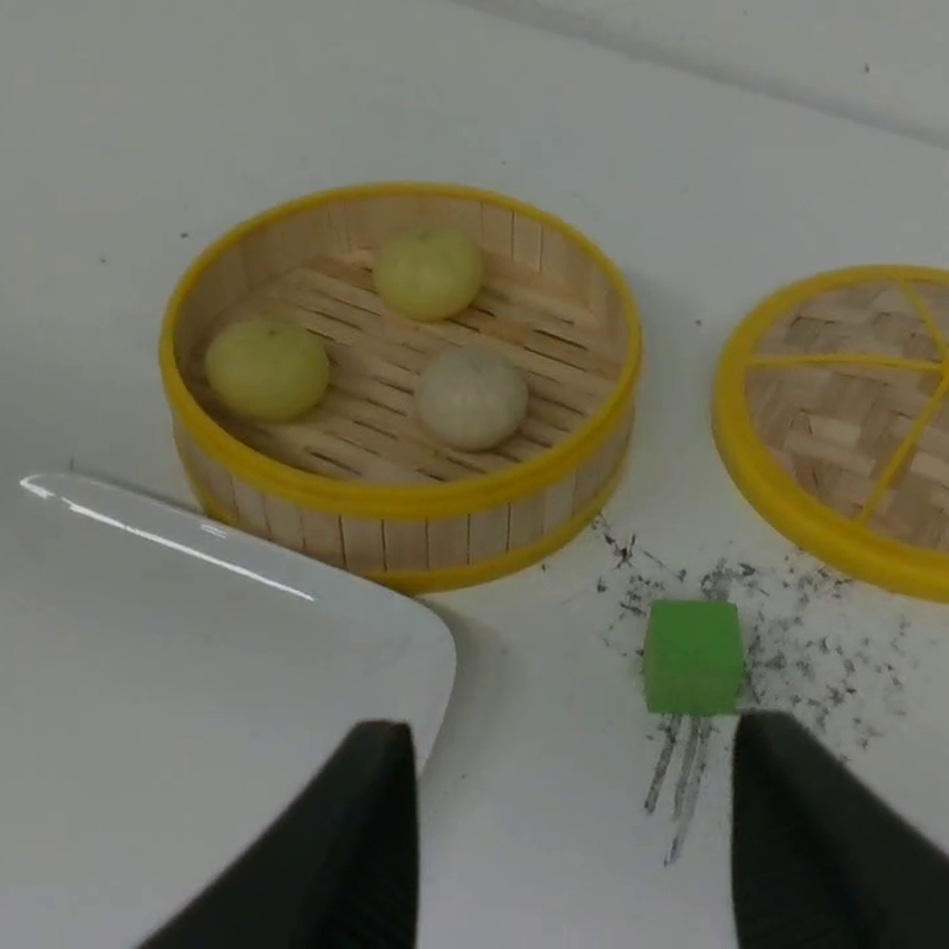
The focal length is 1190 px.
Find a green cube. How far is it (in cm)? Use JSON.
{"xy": [695, 654], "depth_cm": 47.4}
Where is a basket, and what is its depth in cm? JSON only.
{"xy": [426, 516], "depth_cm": 49.5}
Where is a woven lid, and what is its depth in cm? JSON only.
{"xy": [941, 430], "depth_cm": 56.4}
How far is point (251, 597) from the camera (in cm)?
52.1
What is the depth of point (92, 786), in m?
0.462
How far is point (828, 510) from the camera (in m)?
0.547
